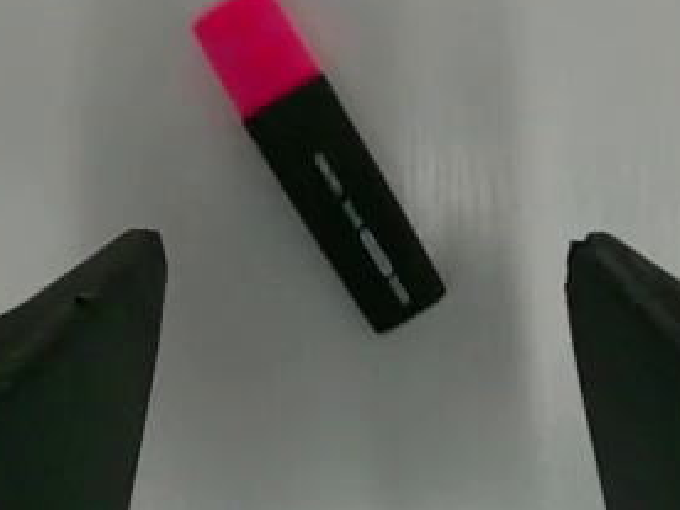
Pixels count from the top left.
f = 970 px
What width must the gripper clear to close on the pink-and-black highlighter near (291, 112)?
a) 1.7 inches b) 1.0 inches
b
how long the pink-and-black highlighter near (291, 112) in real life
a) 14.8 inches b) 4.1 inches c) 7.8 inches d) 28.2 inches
b
